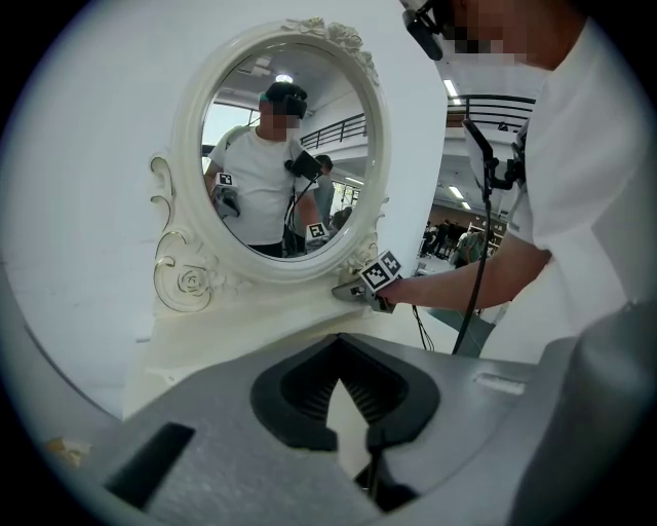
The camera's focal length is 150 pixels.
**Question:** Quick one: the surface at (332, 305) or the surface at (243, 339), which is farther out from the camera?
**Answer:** surface at (332, 305)

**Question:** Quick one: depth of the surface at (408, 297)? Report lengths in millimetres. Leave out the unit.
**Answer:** 342

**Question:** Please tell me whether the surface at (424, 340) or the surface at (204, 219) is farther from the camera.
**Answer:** surface at (424, 340)

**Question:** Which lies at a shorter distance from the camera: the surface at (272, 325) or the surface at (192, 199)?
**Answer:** surface at (192, 199)

